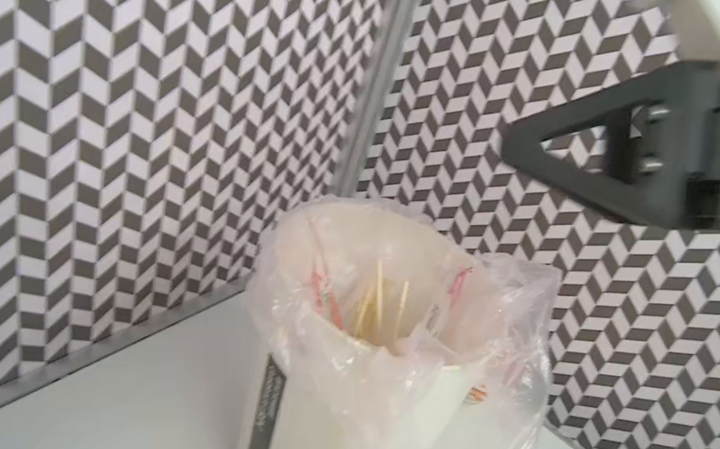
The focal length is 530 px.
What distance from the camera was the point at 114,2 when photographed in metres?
0.413

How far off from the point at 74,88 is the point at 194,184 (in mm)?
186

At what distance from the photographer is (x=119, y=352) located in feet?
1.926

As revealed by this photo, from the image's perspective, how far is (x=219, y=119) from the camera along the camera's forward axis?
572 millimetres

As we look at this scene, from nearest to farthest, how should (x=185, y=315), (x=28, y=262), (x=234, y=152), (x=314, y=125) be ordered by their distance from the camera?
(x=28, y=262) < (x=234, y=152) < (x=185, y=315) < (x=314, y=125)

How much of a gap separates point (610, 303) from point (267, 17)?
519 millimetres

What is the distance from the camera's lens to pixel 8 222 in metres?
0.435

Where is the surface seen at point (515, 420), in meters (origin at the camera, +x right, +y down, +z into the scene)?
(0.115, 0.136, 0.397)

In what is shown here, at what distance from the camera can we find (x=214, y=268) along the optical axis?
2.298 ft

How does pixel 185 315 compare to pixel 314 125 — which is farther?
pixel 314 125

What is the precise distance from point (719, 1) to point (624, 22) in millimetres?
401

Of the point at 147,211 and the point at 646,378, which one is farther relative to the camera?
the point at 646,378

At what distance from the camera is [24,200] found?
437mm

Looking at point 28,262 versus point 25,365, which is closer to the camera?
point 28,262

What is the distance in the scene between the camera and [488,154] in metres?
0.719

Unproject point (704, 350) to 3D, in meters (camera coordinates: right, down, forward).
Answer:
(0.404, 0.138, 0.632)

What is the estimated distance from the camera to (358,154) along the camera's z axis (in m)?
0.817

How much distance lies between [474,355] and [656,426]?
18.08 inches

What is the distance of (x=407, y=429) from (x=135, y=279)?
38.0 centimetres

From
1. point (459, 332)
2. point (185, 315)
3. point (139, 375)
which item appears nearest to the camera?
point (459, 332)

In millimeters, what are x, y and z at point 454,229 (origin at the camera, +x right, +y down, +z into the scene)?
(138, 8, 771)

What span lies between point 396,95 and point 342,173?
0.145 m

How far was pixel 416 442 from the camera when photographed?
1.148 ft
